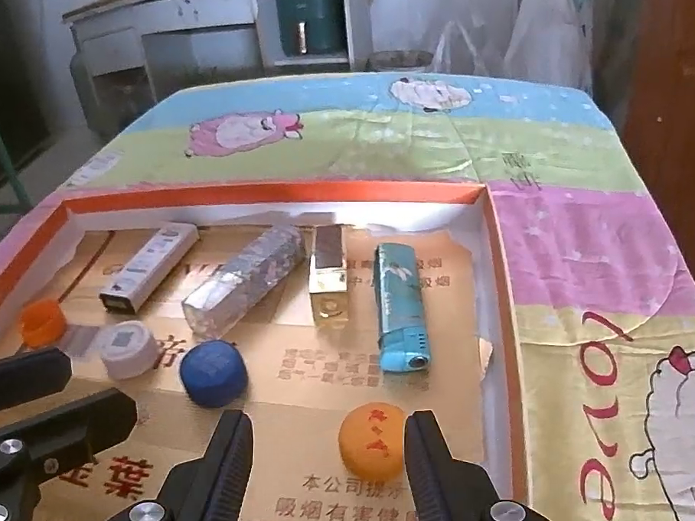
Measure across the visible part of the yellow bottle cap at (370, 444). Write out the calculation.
Real span ≈ 3.1 cm
Edges: (368, 483), (373, 402)
Span in the image = √((373 − 368)² + (483 − 402)²) = 81 px
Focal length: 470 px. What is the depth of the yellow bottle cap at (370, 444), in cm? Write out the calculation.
Distance from the camera = focal length × real span / span in the image = 470 × 3.1 / 81 = 18.0 cm
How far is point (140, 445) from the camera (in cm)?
19.0
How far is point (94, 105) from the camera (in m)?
1.86
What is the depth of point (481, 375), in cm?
20.0
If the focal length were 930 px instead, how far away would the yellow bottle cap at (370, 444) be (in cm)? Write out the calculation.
Distance from the camera = focal length × real span / span in the image = 930 × 3.1 / 81 = 35.6 cm
